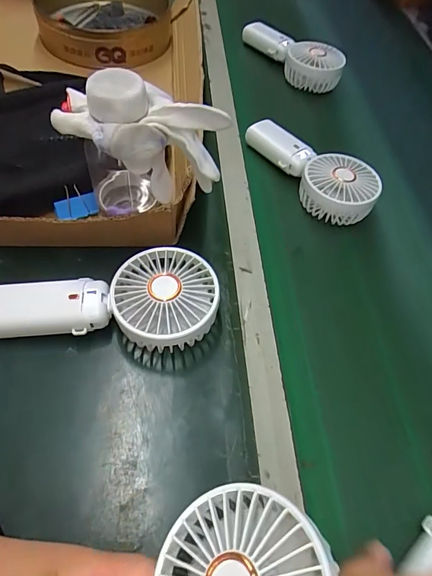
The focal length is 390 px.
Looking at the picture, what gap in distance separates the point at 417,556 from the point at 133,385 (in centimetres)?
23.8

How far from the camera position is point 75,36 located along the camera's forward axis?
1.670 ft

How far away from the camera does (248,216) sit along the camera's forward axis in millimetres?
449

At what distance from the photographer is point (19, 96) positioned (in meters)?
0.39

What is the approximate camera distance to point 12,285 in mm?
330

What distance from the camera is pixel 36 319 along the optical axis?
12.38 inches

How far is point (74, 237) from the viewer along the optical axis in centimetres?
36.2

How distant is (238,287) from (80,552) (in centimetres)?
24.3

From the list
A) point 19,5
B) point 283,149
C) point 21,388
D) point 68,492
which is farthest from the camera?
point 19,5

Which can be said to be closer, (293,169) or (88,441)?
(88,441)

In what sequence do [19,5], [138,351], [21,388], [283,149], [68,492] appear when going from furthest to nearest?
1. [19,5]
2. [283,149]
3. [138,351]
4. [21,388]
5. [68,492]

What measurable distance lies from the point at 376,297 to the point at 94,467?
375mm

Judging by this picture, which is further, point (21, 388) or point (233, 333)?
point (233, 333)

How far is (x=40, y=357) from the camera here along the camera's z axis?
32.5cm

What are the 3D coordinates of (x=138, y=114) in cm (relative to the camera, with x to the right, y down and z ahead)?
(-5.6, -12.6, 28.6)

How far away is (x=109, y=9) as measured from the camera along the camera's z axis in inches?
22.39

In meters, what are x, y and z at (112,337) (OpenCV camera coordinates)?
(-0.089, 0.042, 0.339)

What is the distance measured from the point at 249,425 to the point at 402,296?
292 mm

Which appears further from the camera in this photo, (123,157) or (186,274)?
(186,274)

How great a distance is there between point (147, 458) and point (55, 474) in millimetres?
65

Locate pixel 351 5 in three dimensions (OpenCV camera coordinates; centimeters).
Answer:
(28.4, -59.2, 82.8)

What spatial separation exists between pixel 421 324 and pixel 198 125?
1.237 ft

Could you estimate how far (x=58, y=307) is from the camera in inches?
12.46
